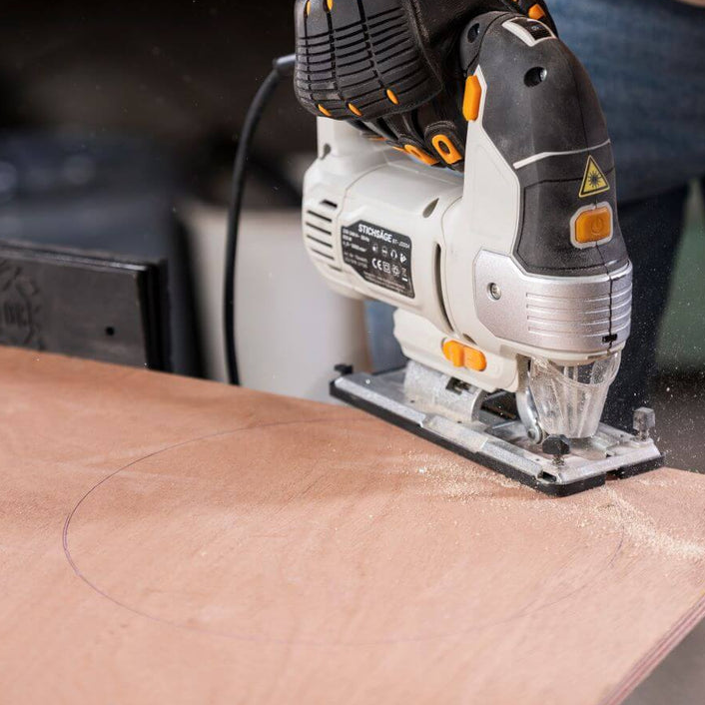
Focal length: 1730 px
In camera coordinates, the jigsaw body has a depth of 72.1 cm.
The direct distance between the jigsaw body @ (x=491, y=265) and the jigsaw handle @ (x=537, y=150) works out to 5.9 cm.
The metal plate with holes @ (x=501, y=438) has a depth from the camera of 76.8 cm.
The jigsaw handle lies at roughly 68.6 cm from the camera.
From the camera's viewpoint, the closer of point (x=255, y=498) and point (x=659, y=27) is point (x=255, y=498).
Relative to the camera, point (x=345, y=270) sits at a depth of 83.2 cm.
